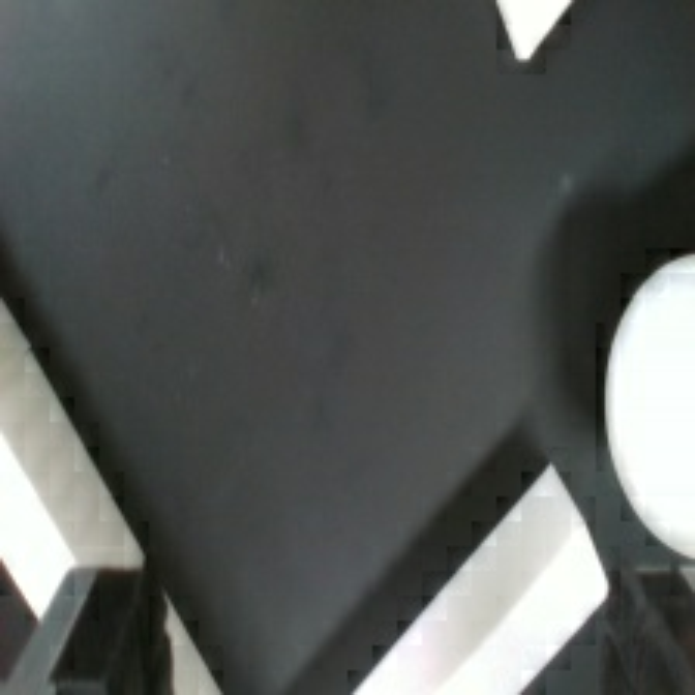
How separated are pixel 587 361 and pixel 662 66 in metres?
0.068

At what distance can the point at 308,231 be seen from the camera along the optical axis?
0.616 feet

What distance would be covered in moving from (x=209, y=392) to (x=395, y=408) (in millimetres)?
75

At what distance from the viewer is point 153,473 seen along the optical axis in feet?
0.655

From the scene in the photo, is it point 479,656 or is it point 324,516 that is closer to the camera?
point 479,656

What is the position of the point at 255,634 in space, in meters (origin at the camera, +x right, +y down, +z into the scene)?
(-0.042, 0.072, 0.214)

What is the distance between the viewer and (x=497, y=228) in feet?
0.628

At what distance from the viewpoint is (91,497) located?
18.8cm

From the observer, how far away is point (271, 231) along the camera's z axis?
187mm

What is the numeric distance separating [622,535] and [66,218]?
238 millimetres

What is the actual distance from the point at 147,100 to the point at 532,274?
15.0 cm

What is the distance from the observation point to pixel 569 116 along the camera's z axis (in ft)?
0.611

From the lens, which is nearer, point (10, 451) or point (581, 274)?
point (10, 451)

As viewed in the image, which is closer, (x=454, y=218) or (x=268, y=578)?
(x=454, y=218)

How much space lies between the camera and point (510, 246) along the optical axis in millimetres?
193

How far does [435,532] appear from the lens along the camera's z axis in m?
0.211

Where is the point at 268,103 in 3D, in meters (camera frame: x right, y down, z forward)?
(-0.031, -0.049, 0.180)

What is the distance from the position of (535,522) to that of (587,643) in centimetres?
5.9

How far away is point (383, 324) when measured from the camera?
0.195m

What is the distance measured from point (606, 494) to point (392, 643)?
0.327 ft

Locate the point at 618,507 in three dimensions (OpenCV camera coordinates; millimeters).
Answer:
(115, 40, 213)
